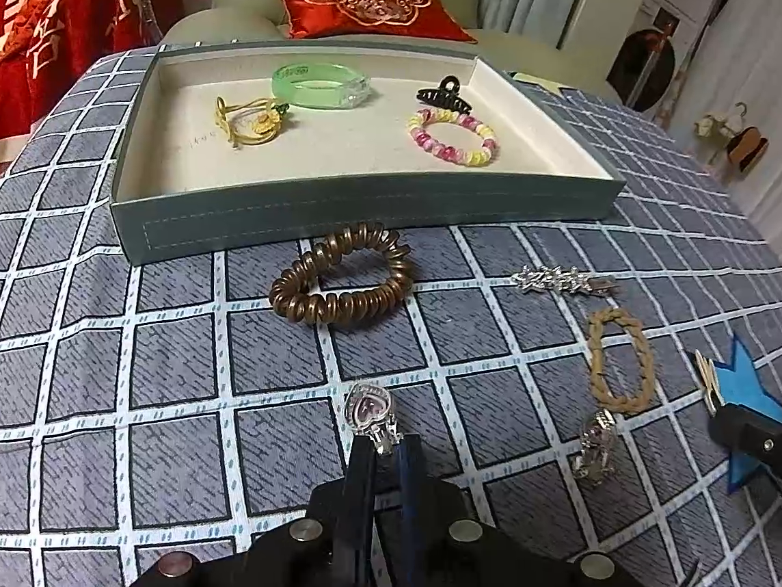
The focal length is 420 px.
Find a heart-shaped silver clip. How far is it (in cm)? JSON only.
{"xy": [372, 412], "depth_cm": 14.1}
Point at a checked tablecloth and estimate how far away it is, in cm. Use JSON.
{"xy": [42, 351], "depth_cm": 13.0}
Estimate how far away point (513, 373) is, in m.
0.17
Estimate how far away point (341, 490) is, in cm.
9.5
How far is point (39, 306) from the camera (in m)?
0.14
